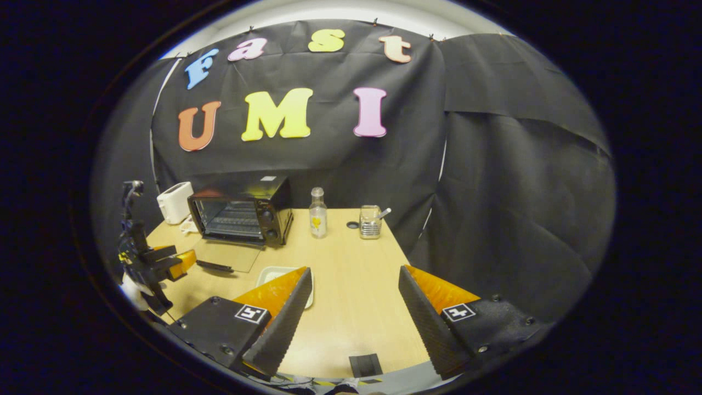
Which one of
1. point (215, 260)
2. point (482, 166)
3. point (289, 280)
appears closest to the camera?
point (289, 280)

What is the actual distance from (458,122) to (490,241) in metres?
0.687

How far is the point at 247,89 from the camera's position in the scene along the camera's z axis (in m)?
0.616

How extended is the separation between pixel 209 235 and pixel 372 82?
1.069 meters

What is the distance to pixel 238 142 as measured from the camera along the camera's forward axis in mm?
710

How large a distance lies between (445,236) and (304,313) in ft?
2.819

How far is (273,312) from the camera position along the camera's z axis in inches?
2.90

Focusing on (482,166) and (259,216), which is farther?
(482,166)

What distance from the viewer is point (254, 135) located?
0.729 meters

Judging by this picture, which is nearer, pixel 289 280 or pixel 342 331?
pixel 289 280

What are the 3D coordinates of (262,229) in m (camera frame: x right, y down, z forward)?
(-0.273, 0.095, 0.489)

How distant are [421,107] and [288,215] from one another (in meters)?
0.903

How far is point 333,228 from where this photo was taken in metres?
0.669

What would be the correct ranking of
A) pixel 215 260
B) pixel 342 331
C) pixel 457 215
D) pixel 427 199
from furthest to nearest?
pixel 427 199
pixel 457 215
pixel 215 260
pixel 342 331

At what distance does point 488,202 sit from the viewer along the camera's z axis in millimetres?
599

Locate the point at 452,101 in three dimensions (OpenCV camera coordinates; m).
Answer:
(0.562, -0.635, 0.706)

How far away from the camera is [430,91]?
2.408 feet

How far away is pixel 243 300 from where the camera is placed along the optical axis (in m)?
0.076

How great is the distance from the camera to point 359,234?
0.636 meters

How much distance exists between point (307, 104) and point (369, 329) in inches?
38.86

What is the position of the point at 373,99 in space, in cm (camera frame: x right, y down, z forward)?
(11.1, -58.4, 74.1)

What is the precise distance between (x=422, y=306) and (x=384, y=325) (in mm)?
309
